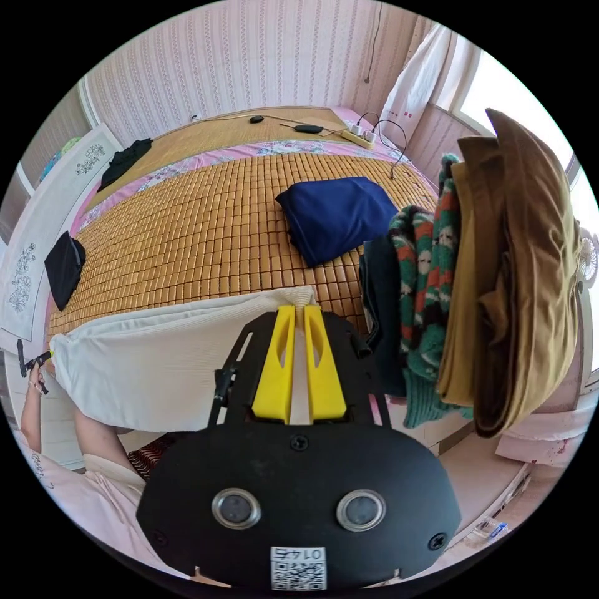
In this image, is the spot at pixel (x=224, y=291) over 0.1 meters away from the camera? yep
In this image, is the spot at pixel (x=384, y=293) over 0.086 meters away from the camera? yep
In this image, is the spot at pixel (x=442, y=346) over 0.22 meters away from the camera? nope
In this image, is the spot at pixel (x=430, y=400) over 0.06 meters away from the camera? yep
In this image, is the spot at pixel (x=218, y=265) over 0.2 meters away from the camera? yep
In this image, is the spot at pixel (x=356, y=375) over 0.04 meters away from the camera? yep
